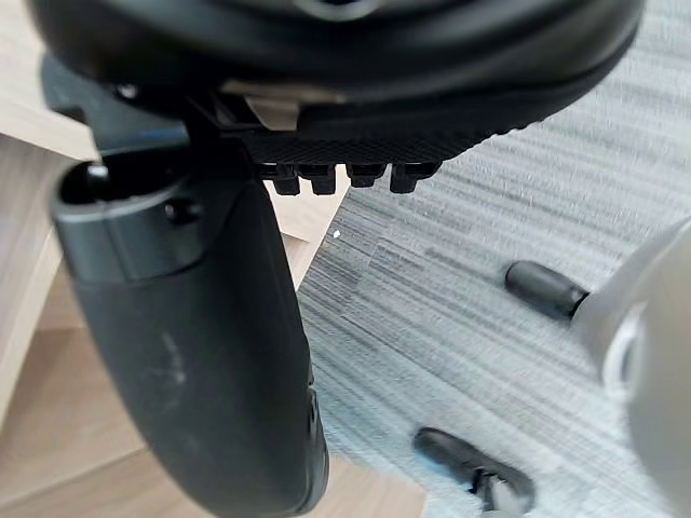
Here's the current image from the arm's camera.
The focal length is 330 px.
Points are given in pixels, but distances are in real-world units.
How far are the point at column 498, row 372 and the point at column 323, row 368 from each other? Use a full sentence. The point at column 498, row 372 and the point at column 323, row 368 sit about 32.7 centimeters from each other.
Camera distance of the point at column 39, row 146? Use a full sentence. From the viewpoint of this photo, the point at column 39, row 146 is 27.0 centimeters away.
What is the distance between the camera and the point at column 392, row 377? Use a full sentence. As far as I can tell, the point at column 392, row 377 is 60.8 centimeters from the camera.
